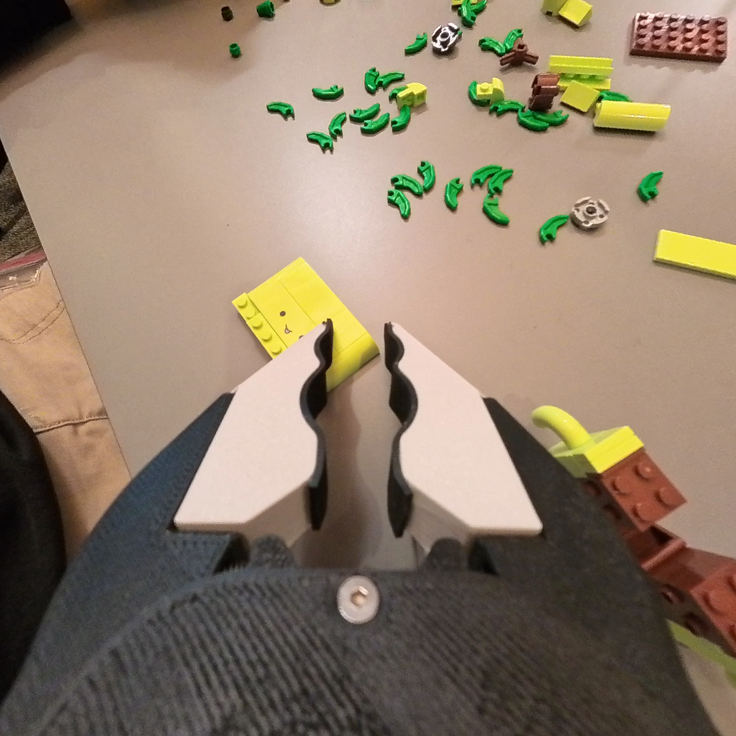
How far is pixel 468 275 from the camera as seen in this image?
0.170 m

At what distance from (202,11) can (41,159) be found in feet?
0.515

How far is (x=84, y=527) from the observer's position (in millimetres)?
174

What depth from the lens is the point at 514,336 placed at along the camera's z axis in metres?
0.159

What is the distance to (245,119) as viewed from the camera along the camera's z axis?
0.690 ft

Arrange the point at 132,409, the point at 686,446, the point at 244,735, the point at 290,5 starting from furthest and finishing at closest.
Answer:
the point at 290,5
the point at 132,409
the point at 686,446
the point at 244,735

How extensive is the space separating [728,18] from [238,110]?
29.8cm

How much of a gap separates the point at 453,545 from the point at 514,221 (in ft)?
0.547

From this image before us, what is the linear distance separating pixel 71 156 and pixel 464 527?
299 millimetres

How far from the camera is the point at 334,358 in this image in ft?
0.501

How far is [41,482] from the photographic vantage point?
16.7 centimetres

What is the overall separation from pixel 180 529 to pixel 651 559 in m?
0.130

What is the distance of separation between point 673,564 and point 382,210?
181 mm

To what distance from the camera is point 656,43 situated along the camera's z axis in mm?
197

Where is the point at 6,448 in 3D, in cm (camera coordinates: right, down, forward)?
(-17.1, 3.7, 16.3)

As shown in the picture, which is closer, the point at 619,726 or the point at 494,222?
the point at 619,726

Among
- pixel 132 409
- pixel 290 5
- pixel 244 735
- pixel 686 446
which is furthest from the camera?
pixel 290 5

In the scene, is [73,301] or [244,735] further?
[73,301]

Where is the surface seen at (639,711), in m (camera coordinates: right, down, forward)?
(0.031, 0.039, 0.043)

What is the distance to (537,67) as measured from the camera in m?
0.205

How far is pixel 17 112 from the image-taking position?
0.744ft

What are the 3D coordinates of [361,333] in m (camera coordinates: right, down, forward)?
(-0.003, -0.016, 0.155)
